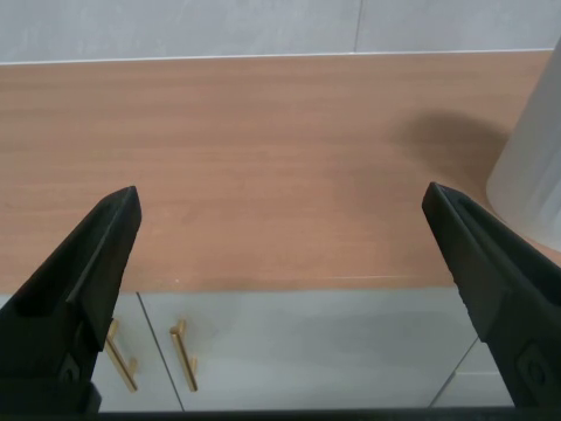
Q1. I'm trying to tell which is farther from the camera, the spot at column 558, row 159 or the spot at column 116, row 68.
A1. spot at column 116, row 68

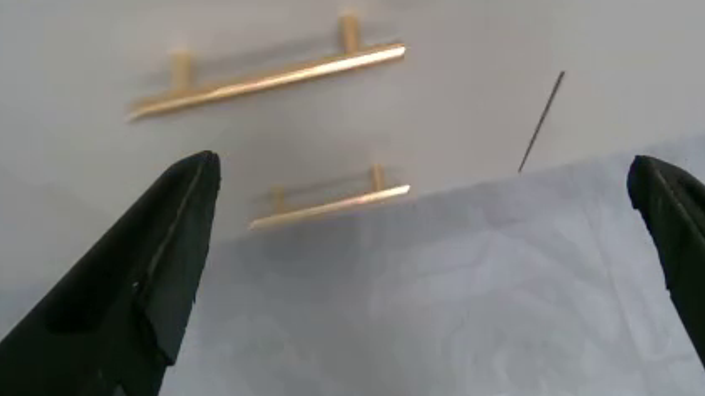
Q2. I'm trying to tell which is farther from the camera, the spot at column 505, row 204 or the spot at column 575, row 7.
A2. spot at column 505, row 204

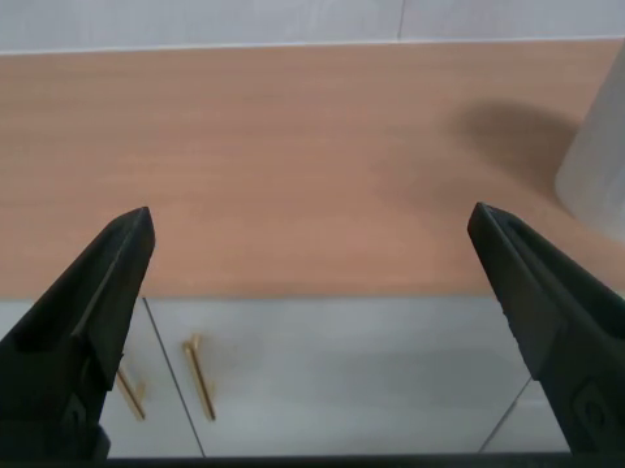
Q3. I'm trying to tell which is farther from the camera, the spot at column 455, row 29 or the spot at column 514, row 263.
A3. spot at column 455, row 29

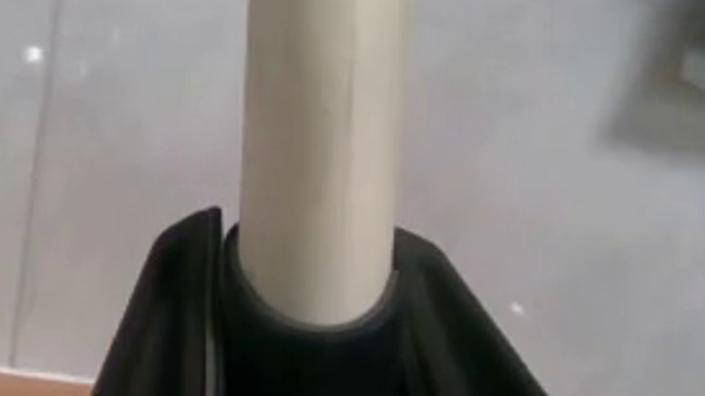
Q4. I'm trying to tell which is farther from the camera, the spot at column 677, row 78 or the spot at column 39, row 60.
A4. spot at column 677, row 78

